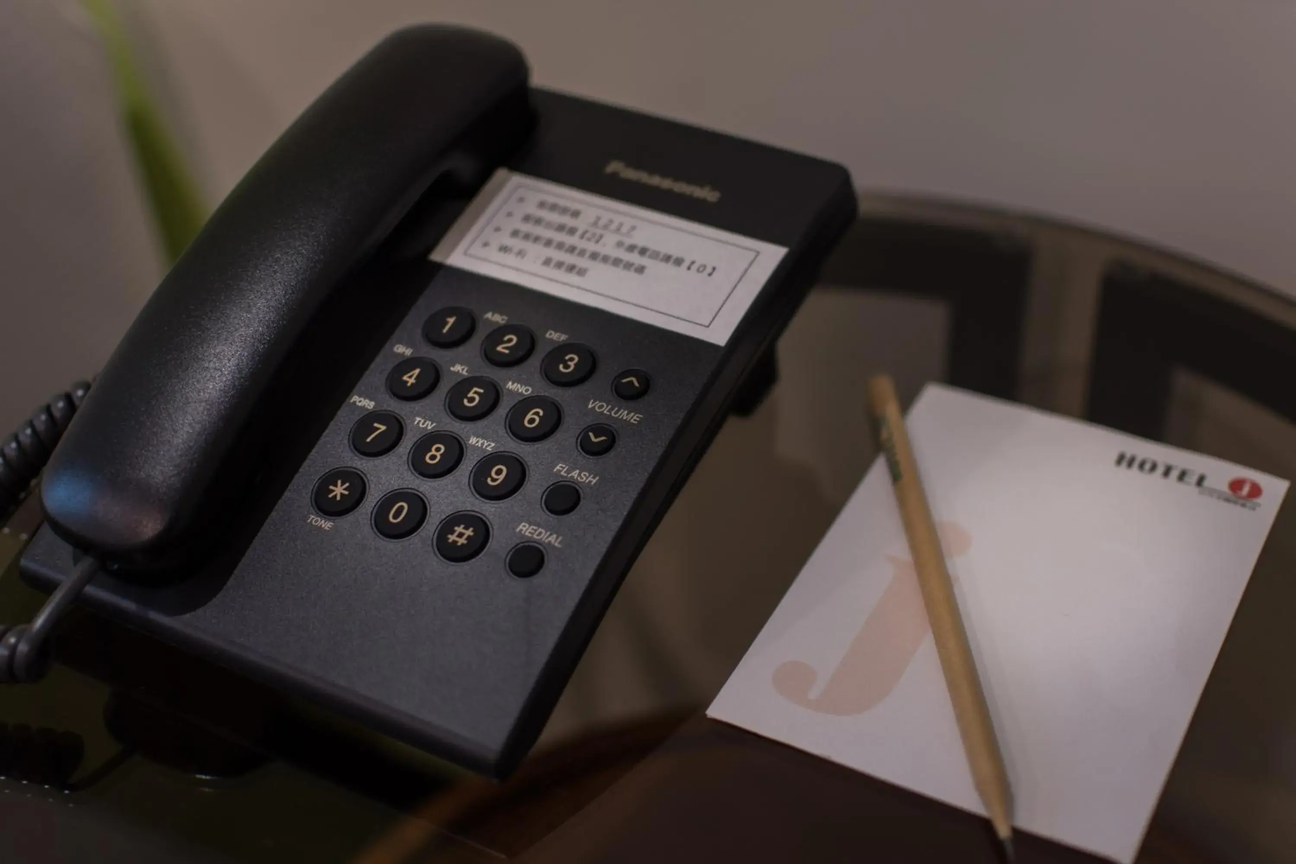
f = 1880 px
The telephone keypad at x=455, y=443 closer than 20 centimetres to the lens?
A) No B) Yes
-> A
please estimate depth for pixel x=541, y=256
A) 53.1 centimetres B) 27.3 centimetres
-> A
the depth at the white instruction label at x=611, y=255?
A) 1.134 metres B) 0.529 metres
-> B
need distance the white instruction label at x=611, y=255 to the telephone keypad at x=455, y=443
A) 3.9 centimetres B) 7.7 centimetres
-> B
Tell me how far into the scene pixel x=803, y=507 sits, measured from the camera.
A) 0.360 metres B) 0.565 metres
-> B
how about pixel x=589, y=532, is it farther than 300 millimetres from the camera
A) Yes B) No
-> A
